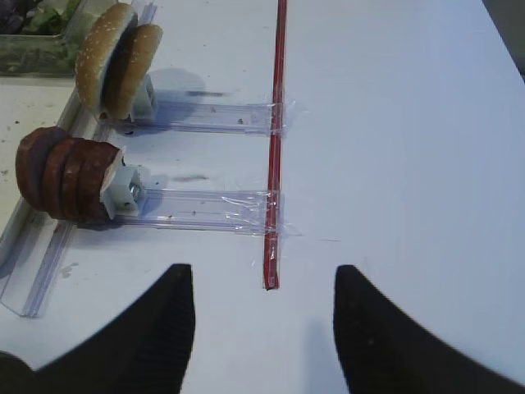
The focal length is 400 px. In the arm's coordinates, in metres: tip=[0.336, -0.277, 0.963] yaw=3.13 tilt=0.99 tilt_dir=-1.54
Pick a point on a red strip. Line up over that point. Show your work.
Red strip: at (275, 147)
Going straight down, the gripper lands at: (279, 389)
Error right in the picture ≈ 0.000 m
Error up in the picture ≈ 0.206 m
Picture right, in the arm's axes = (cos(yaw), sin(yaw)) = (cos(3.13), sin(3.13)) = (-1.000, 0.012)
Picture up, in the arm's axes = (-sin(yaw), cos(yaw)) = (-0.012, -1.000)
Move = error right · picture right + error up · picture up = 0.000 · (-1.000, 0.012) + 0.206 · (-0.012, -1.000) = (-0.002, -0.206) m
Goal = tip + move = (0.336, -0.277) + (-0.002, -0.206) = (0.334, -0.483) m
Distance to move = √((-0.002)² + (-0.206)²) = 0.206 m
Lined up before the move (within 0.02 m)? 0.206 ≥ 0.02, so no
